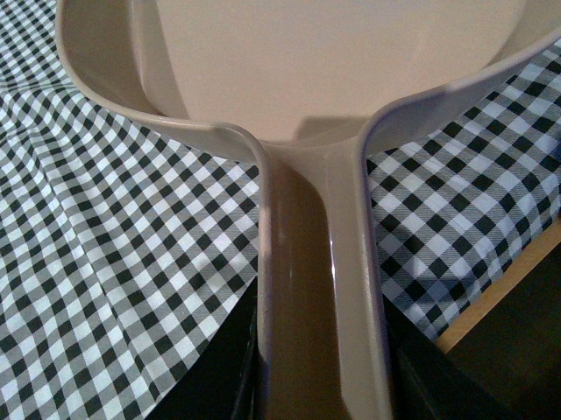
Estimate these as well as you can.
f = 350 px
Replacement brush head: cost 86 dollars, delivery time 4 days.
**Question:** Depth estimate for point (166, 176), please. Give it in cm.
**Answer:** 29.2 cm

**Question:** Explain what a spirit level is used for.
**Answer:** A spirit level is used to check whether a surface is perfectly horizontal or vertical.

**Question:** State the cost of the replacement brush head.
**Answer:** 86 dollars

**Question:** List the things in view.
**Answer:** Pale pink dustpan-like object, checkered cloth, light brown edge

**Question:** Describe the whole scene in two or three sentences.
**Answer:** A pale pink object shaped like a dustpan, with a channelled handle, fills the upper and central part of the view. Behind it is a black and white checkered cloth. A light brown edge and a dark area show at the lower right.

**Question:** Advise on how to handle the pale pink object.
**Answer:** Grip it firmly by its narrow handle and keep the wide part level so it doesn't tip.

